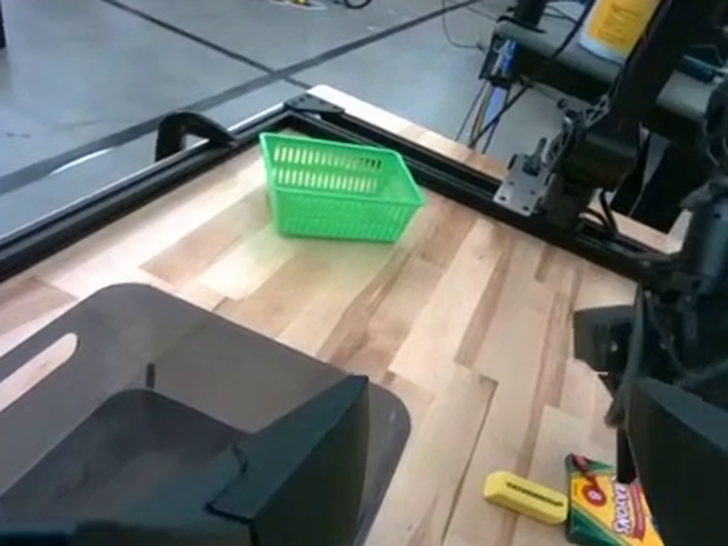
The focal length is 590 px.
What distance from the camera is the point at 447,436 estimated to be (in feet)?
1.411

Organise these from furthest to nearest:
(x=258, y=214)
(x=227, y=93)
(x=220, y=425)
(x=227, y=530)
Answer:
(x=227, y=93) > (x=258, y=214) > (x=220, y=425) > (x=227, y=530)

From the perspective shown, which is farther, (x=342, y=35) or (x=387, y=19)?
(x=387, y=19)

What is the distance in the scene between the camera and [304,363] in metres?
0.351

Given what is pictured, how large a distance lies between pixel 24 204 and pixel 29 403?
1.828 metres

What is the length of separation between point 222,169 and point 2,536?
0.651m

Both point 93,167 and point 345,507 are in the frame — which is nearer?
point 345,507

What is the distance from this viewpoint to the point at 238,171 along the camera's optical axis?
67.2cm

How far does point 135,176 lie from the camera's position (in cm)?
58.6

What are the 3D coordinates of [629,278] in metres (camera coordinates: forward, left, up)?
(0.687, -0.326, -0.006)

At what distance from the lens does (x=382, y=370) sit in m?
0.472

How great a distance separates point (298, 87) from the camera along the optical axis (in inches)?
119.29

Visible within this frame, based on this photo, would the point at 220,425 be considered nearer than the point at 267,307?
Yes

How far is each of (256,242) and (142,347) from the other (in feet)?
0.680

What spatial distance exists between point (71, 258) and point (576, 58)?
2.574 ft

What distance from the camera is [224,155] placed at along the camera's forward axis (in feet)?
2.208

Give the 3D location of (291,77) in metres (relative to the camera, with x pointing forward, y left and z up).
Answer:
(3.111, 0.356, 0.995)

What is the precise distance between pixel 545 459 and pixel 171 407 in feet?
0.885

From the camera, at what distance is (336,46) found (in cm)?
366.1

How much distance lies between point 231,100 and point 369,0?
221.9cm

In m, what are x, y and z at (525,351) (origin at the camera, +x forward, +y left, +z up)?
(0.530, -0.150, -0.073)

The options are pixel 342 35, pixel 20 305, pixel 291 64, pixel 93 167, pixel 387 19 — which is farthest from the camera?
pixel 387 19

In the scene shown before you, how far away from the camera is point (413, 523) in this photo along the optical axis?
0.366 meters
